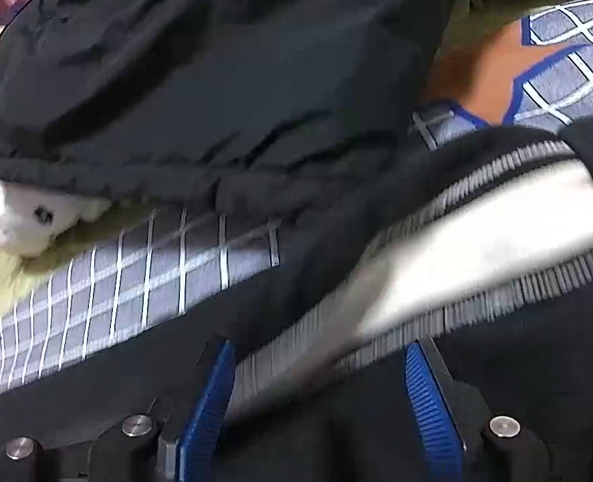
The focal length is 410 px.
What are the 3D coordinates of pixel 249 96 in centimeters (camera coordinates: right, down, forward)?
(-3.0, -8.9, 24.3)

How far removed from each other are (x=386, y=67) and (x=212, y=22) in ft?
0.395

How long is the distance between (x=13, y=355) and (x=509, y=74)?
609mm

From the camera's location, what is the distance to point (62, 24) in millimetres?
306

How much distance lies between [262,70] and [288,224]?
10.9cm

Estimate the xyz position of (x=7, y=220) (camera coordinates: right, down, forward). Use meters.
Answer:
(-0.374, -0.026, 0.438)

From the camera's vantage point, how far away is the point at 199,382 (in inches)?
3.67

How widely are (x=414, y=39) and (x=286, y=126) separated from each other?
97 millimetres

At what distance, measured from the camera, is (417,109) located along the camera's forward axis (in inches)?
11.64

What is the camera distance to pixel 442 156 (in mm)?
168

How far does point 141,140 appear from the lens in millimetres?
279

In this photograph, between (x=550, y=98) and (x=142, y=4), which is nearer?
(x=550, y=98)

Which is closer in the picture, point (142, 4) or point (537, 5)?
point (142, 4)

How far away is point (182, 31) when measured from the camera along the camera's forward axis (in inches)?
9.89

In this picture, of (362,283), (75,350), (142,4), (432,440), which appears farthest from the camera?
(75,350)

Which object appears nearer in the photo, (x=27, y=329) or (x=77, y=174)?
(x=77, y=174)

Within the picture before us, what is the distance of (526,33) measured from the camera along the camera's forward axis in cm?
27.3

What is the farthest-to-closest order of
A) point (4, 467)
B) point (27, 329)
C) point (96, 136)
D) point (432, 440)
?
point (27, 329), point (96, 136), point (432, 440), point (4, 467)

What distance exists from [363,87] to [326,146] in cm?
4.1

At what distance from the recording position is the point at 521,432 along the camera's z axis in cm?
6.8

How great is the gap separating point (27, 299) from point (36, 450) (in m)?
0.478

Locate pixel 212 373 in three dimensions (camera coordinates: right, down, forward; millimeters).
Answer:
(-21, 33, 98)

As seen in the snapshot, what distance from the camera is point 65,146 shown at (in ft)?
1.002
